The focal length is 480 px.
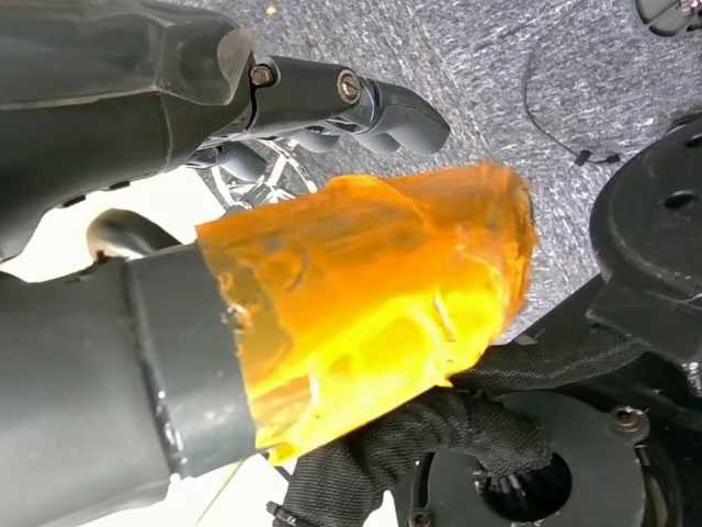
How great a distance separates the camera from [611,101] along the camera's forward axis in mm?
671

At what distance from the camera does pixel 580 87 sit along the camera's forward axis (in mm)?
678

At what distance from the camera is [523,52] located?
0.69 metres

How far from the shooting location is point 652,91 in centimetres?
64.1

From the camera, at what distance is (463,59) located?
2.398 ft

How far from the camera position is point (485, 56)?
71.4 centimetres

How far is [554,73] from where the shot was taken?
684mm

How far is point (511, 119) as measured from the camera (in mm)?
751
